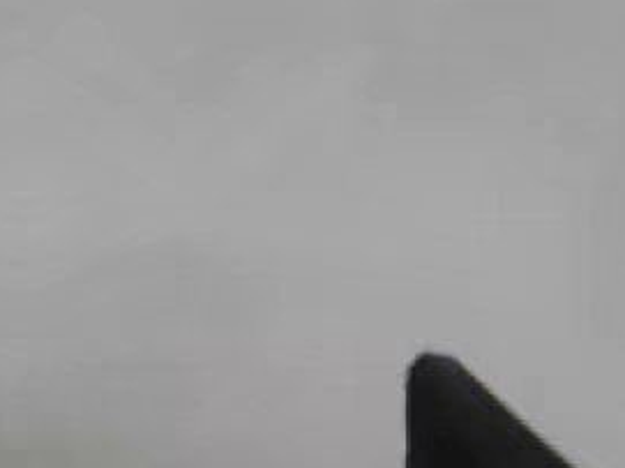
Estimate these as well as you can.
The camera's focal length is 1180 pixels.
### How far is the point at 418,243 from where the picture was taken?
about 0.410 meters

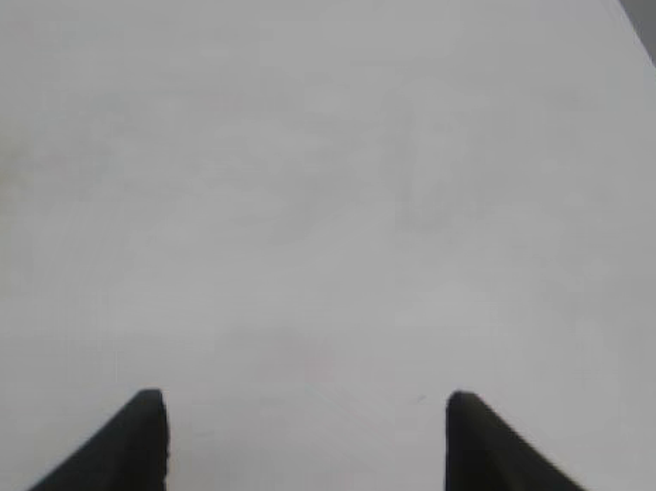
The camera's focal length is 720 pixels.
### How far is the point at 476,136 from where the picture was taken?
about 0.511 meters

